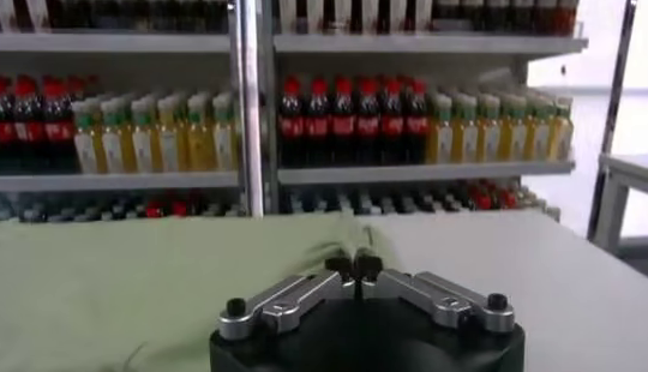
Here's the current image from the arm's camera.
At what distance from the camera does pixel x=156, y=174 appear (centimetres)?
around 110.5 centimetres
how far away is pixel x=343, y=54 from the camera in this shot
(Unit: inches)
around 53.4 inches
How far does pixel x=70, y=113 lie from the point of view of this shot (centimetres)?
around 108.5 centimetres
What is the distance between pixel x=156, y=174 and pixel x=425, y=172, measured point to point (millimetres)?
around 758 millimetres
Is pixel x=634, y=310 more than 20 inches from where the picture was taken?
no
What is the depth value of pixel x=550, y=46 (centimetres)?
around 108.4 centimetres
